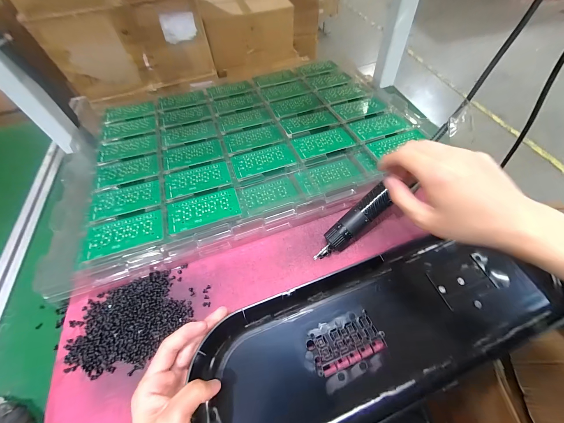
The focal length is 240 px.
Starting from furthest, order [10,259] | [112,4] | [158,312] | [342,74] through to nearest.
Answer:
1. [112,4]
2. [342,74]
3. [10,259]
4. [158,312]

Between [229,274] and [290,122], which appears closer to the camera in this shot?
[229,274]

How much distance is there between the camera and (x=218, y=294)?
0.34 m

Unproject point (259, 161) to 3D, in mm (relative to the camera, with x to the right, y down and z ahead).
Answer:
(-40, -89, 430)

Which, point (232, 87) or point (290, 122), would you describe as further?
point (232, 87)

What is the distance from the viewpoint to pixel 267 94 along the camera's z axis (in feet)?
1.85

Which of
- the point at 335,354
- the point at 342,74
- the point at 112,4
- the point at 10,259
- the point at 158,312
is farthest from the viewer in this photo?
the point at 112,4

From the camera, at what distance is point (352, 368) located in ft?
0.88

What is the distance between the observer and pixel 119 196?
1.310 ft

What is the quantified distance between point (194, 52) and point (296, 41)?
136.6 centimetres

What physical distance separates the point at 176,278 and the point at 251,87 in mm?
469

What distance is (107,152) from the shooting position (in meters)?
0.46

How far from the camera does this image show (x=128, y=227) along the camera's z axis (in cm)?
36.0

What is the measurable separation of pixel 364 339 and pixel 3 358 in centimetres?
45.8

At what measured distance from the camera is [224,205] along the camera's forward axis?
0.38 meters

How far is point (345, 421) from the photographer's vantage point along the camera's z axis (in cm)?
24.2

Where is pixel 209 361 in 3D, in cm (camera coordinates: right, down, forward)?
(-7.7, 15.9, 25.7)

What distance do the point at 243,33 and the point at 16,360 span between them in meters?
1.60

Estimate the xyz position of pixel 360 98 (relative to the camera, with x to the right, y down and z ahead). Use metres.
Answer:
(0.170, -0.245, 0.526)

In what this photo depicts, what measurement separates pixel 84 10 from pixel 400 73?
2.38 m

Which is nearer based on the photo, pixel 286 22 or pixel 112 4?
pixel 112 4

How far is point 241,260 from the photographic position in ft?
1.20

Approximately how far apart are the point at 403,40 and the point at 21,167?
1598 millimetres
